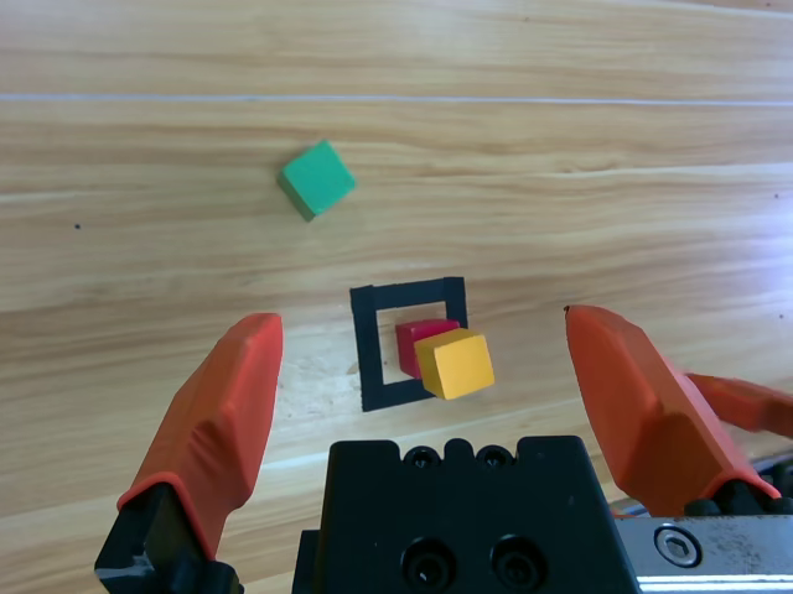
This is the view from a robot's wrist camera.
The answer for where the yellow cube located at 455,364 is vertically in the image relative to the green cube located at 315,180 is down.
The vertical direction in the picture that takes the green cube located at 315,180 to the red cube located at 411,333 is down.
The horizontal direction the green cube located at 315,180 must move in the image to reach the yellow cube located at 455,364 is right.
